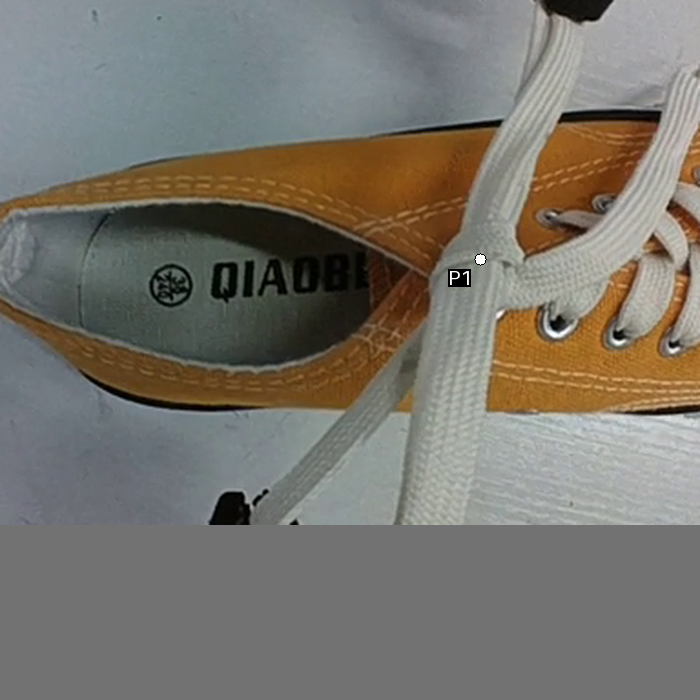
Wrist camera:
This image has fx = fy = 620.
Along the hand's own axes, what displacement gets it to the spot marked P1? right by 3.5 cm, then up by 3.7 cm, then forward by 1.9 cm
